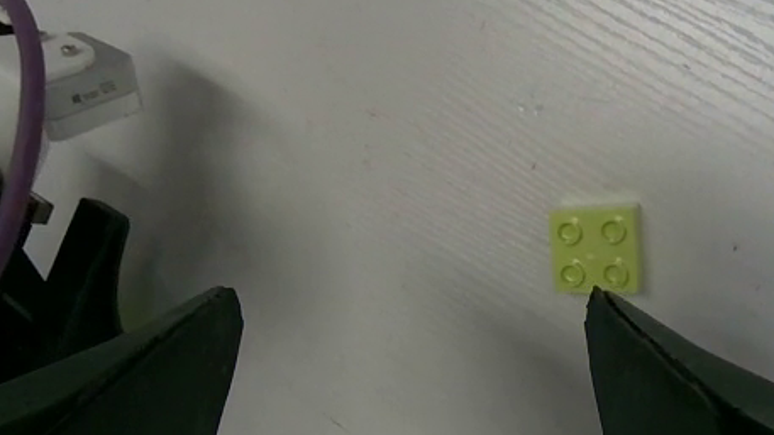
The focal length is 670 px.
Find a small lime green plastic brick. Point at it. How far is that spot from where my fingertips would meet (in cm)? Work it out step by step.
Where the fingertips would meet: pixel (412, 304), depth ≈ 14.9 cm
Small lime green plastic brick: pixel (593, 241), depth ≈ 24.5 cm
Ahead = object depth - fingertip depth = 24.5 - 14.9 = 9.6 cm
Right of the fingertips ≈ 6.3 cm
Down from the fingertips ≈ -1.3 cm
Total distance = sqrt(ahead^2 + right^2 + down^2) = sqrt(9.6^2 + 6.3^2 + (-1.3)^2) = 11.6 cm
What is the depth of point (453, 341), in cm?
29.3
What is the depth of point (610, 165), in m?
0.26
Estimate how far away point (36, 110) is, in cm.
22.6
